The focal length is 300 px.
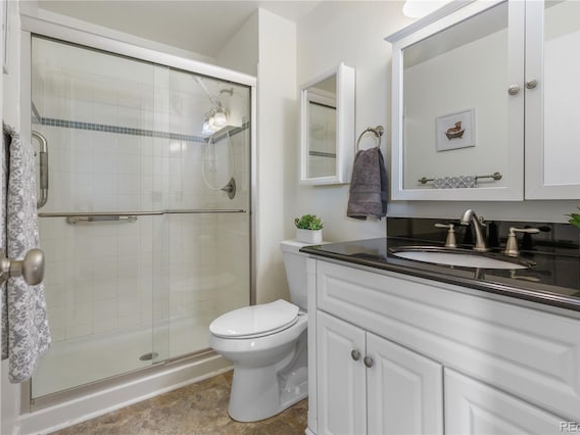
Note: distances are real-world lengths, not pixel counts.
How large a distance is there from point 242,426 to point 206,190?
1.44 m

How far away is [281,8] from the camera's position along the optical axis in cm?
200

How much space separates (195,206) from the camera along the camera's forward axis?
6.97ft

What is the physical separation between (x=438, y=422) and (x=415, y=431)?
0.09m

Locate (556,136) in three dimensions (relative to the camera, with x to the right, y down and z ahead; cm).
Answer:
(88, -27, 96)

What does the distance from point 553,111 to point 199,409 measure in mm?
1972

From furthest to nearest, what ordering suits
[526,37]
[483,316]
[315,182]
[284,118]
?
[284,118], [315,182], [526,37], [483,316]

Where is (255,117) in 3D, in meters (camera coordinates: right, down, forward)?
(-0.23, -0.68, 2.06)

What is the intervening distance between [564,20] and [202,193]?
1.98 meters

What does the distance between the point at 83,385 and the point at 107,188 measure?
111 centimetres

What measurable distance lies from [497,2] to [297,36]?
1392mm

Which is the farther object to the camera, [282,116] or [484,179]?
[282,116]

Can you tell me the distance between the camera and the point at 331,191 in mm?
1862

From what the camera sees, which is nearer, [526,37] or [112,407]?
[526,37]

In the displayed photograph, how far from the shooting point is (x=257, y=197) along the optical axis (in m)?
2.06

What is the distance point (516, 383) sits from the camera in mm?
644

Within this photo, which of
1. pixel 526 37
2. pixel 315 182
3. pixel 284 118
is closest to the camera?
pixel 526 37

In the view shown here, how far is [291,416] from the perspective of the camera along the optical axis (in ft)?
4.89

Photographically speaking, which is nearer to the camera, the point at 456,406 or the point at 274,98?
the point at 456,406

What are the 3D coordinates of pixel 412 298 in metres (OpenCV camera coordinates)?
(0.35, 0.23, 0.85)

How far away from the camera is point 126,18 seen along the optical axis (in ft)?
7.15

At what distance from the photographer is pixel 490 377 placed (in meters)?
0.69

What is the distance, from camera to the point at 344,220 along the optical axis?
1.78 metres
